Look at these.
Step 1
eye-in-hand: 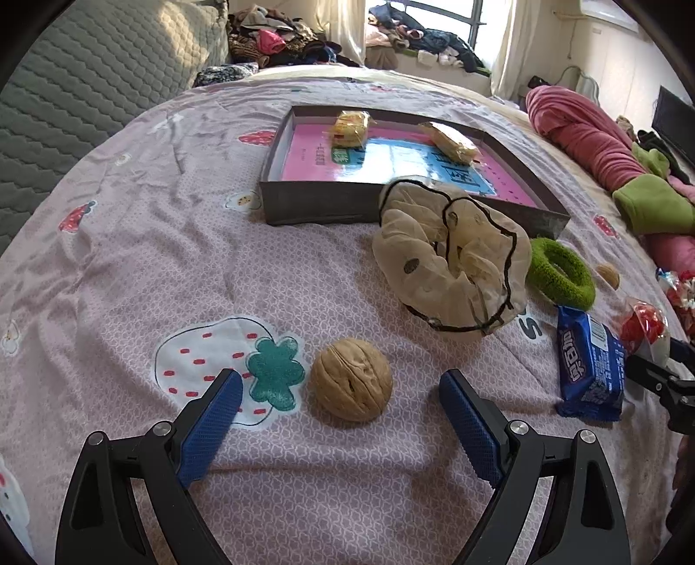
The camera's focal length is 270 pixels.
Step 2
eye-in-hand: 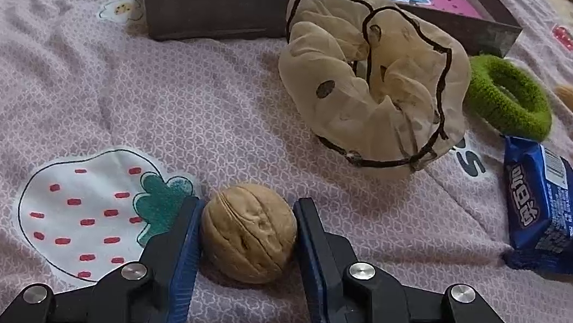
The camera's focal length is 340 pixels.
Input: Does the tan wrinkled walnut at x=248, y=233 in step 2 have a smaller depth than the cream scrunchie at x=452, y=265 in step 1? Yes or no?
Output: Yes
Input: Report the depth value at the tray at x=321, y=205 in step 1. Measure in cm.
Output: 18.4 cm
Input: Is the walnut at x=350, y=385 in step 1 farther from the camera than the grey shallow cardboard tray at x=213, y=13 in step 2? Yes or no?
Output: No
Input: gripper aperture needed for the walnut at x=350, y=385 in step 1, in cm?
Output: 3.3 cm
